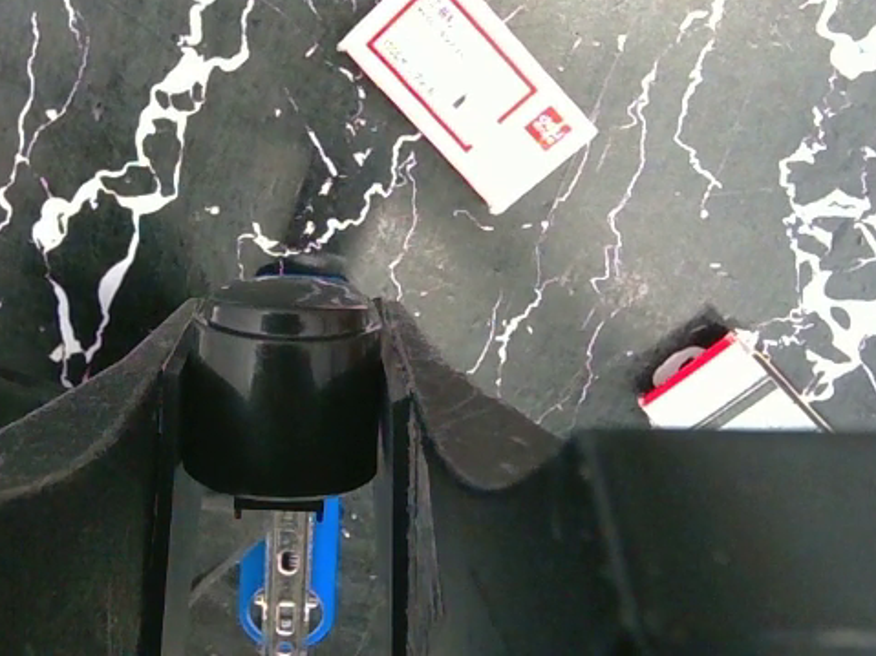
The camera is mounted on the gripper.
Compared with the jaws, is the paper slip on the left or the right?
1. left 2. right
2. right
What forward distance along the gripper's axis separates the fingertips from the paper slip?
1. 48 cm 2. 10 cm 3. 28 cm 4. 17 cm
2. 10 cm
